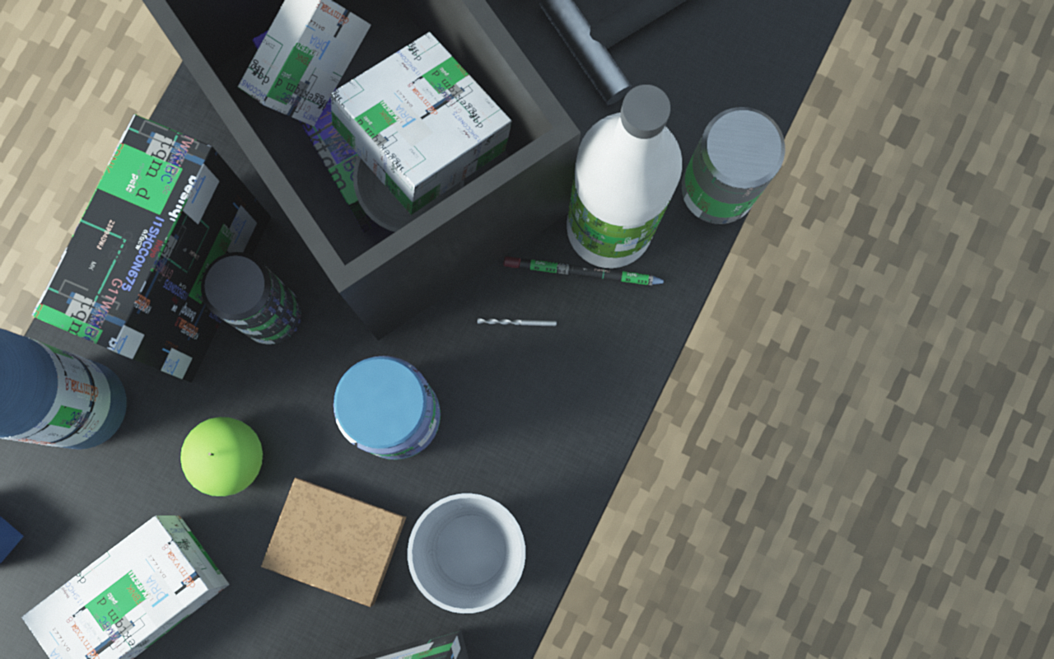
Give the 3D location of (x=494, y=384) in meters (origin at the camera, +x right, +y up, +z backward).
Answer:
(-0.028, -0.047, -1.004)

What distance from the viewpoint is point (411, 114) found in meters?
0.864

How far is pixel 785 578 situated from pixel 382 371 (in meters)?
1.104

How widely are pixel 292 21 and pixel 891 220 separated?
1270 mm

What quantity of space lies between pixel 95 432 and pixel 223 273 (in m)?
0.191

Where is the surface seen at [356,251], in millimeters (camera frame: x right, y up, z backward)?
(-149, 68, -1019)

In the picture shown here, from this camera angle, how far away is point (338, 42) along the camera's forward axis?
90.9 centimetres

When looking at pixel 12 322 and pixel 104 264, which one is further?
pixel 12 322

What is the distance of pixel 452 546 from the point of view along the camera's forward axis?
0.979 m

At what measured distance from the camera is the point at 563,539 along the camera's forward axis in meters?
0.984

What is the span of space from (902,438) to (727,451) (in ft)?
0.908

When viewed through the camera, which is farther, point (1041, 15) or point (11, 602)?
point (1041, 15)

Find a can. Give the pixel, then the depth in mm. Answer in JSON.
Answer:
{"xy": [732, 165], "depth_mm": 910}

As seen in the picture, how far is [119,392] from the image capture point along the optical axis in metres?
0.987

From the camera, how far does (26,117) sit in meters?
1.908

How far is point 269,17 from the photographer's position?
1023 mm

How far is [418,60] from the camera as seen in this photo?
0.882m

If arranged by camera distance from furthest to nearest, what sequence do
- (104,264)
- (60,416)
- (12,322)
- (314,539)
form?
(12,322) > (314,539) > (60,416) > (104,264)
